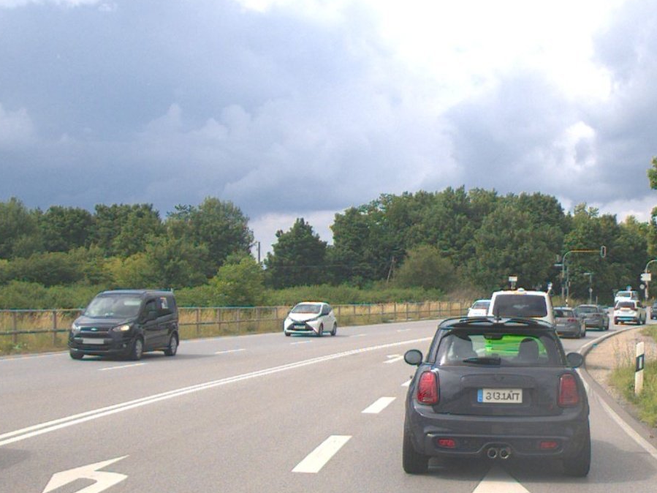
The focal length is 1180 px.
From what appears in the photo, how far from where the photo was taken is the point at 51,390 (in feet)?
68.5

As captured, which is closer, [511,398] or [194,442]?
[511,398]

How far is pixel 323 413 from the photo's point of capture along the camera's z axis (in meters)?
16.8

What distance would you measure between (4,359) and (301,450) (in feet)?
66.5

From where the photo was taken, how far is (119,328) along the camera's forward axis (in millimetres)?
31517

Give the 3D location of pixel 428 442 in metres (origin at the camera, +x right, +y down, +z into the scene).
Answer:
(0.85, 1.59, 9.98)

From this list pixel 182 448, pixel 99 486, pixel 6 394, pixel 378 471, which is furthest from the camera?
pixel 6 394

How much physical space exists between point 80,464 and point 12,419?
4.62 m

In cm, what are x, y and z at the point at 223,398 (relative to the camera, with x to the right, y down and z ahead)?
(-171, 237, 1947)

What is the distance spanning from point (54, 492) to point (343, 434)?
201 inches

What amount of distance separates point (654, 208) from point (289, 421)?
1162 inches

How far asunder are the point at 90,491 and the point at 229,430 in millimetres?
4697

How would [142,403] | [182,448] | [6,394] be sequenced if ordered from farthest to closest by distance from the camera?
1. [6,394]
2. [142,403]
3. [182,448]

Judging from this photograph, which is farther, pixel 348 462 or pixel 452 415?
pixel 348 462

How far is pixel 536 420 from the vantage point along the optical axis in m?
9.94

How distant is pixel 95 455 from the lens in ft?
39.5

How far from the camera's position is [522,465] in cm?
1083

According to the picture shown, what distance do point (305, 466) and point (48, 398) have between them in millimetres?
8775

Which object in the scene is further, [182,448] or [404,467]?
[182,448]

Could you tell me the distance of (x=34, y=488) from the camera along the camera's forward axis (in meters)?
9.87

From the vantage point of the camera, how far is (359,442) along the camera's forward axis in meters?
13.4

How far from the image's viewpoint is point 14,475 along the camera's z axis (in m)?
10.6

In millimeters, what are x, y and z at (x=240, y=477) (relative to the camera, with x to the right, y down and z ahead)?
(-788, 1977, 10650)
